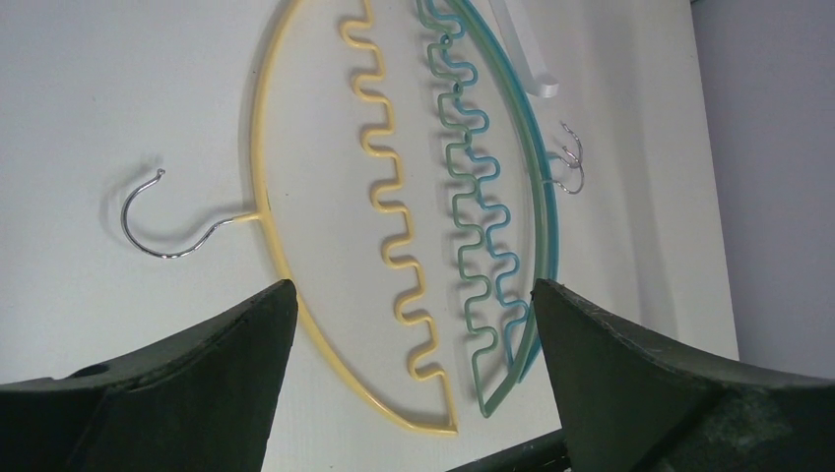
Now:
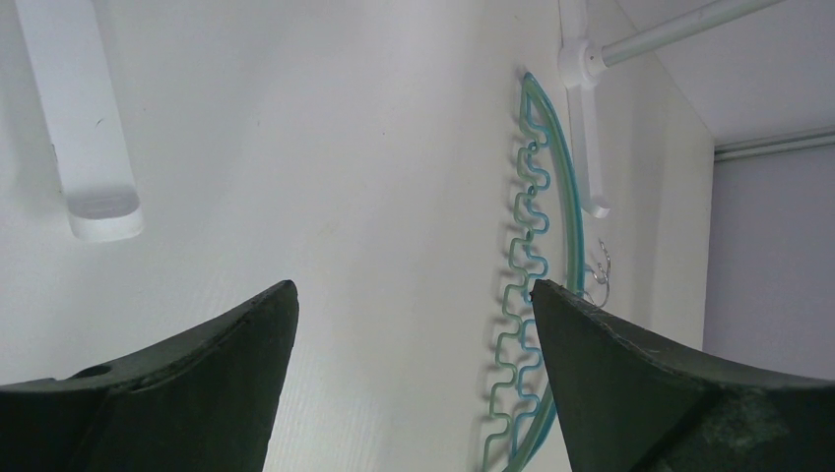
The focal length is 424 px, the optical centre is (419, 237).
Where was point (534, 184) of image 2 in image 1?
[458, 81]
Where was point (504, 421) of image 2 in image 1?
[490, 334]
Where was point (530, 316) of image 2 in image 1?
[494, 222]
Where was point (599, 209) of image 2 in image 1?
[546, 88]
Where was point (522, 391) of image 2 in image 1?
[505, 300]
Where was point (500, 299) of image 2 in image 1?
[450, 212]
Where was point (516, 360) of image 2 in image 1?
[489, 271]
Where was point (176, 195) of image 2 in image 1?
[17, 199]
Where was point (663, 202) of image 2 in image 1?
[632, 61]
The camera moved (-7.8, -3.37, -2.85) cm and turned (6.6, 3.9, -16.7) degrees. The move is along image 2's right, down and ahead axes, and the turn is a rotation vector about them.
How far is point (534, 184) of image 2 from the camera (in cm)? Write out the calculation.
Match in image 1: (458, 81)
Lens distortion: small
Corrected for the turn = (458, 81) rotated by (-6.6, -3.9, 16.7) degrees = (463, 147)
Parallax in x = 463 - 534 = -71 px
Pixels from centre = 463 - 419 = 44 px
Depth = (focal length * move right - pixels from centre * move ahead) / parallax = (424 * (-7.8) - 44 * (-2.85)) / (-71) = (-3307.2 - (-125.4)) / (-71) = -3181.8 / (-71) = 44.8 cm
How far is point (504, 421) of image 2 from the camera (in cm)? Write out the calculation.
Match in image 1: (490, 334)
Lens distortion: small
Corrected for the turn = (490, 334) rotated by (-6.6, -3.9, 16.7) degrees = (424, 398)
Parallax in x = 424 - 504 = -80 px
Pixels from centre = 424 - 419 = 5 px
Depth = (focal length * move right - pixels from centre * move ahead) / parallax = (424 * (-7.8) - 5 * (-2.85)) / (-80) = (-3307.2 - (-14.25)) / (-80) = -3292.95 / (-80) = 41.2 cm
